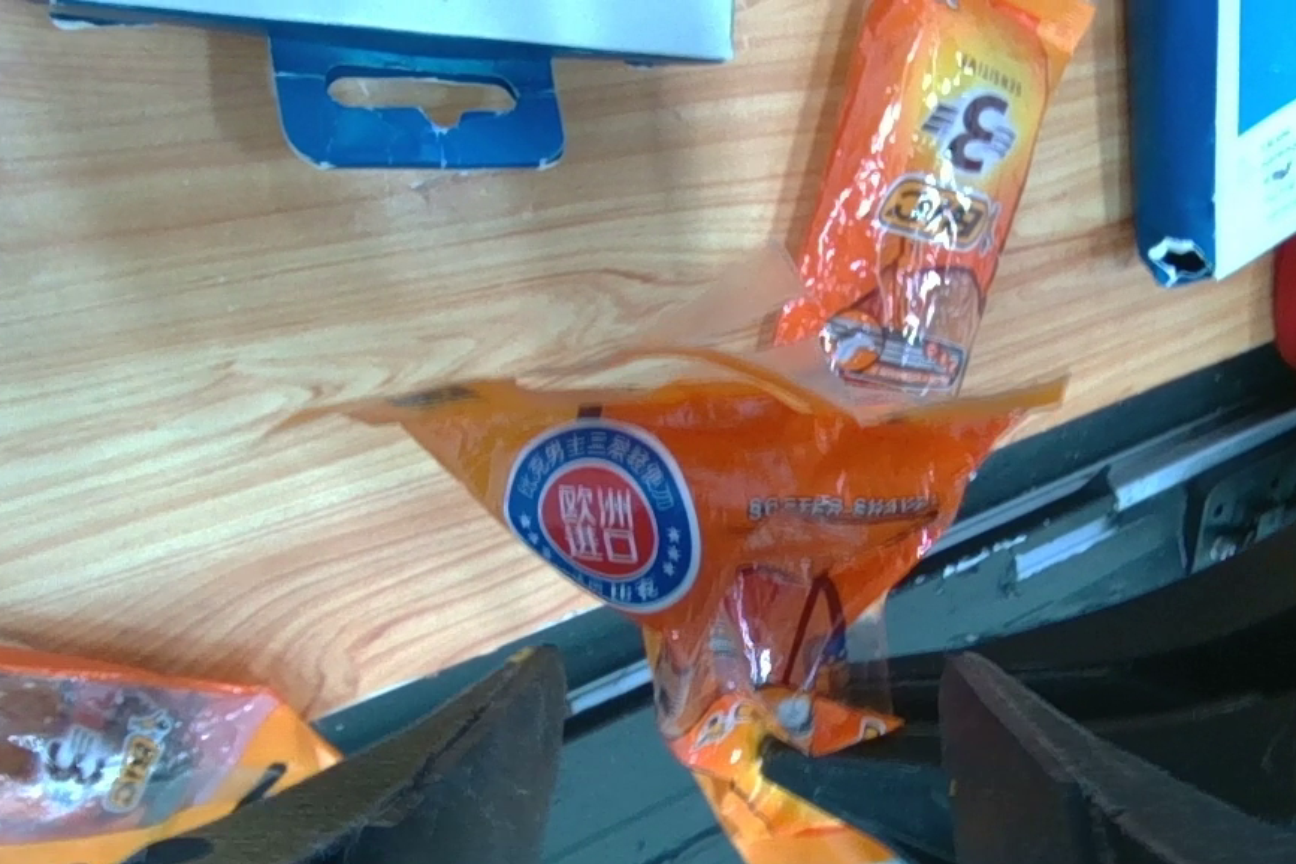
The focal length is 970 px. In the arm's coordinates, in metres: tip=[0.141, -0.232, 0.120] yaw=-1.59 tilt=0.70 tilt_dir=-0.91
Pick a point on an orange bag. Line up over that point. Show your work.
Orange bag: at (958, 65)
Spot straight below the gripper: (497, 447)
Offset right in the picture ≈ 0.117 m
Offset up in the picture ≈ 0.085 m
Picture right, in the arm's axes = (cos(yaw), sin(yaw)) = (cos(-1.59), sin(-1.59)) = (-0.019, -1.000)
Picture up, in the arm's axes = (-sin(yaw), cos(yaw)) = (1.000, -0.019)
Move = offset right × picture right + offset up × picture up = 0.117 × (-0.019, -1.000) + 0.085 × (1.000, -0.019) = (0.083, -0.119) m
Goal = tip + move = (0.141, -0.232) + (0.083, -0.119) = (0.224, -0.351) m
Distance to move = √(0.083² + (-0.119)²) = 0.145 m
Lined up already (within 0.02 m)? 0.145 ≥ 0.02, so no
